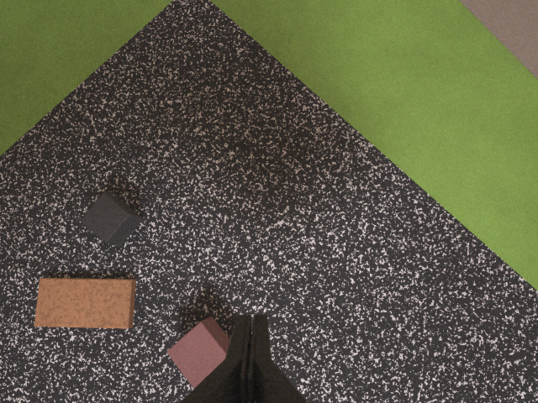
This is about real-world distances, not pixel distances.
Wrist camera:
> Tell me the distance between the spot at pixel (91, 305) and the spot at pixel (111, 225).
Approx. 0.061 m.
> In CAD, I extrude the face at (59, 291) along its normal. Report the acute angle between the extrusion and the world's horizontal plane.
Approx. 90°.
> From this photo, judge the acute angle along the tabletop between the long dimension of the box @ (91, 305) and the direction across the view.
Approx. 1°.
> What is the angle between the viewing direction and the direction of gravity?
Approx. 11°.
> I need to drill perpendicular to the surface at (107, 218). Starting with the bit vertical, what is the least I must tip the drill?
Approx. 0°.
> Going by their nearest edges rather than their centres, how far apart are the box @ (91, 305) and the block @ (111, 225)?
Approx. 0.024 m.
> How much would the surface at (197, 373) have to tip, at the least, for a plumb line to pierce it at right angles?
Approx. 0°.
